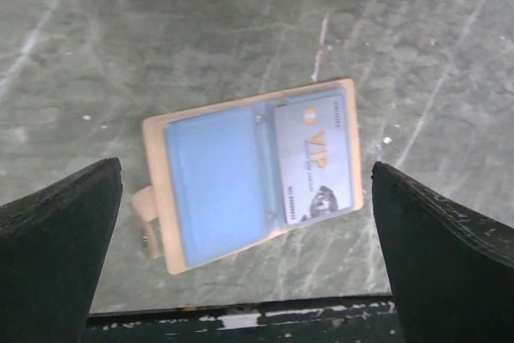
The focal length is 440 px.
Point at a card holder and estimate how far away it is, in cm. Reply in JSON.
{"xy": [236, 151], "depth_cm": 28.2}
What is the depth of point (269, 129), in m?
0.296
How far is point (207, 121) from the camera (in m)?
0.271
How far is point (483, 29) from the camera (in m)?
0.405
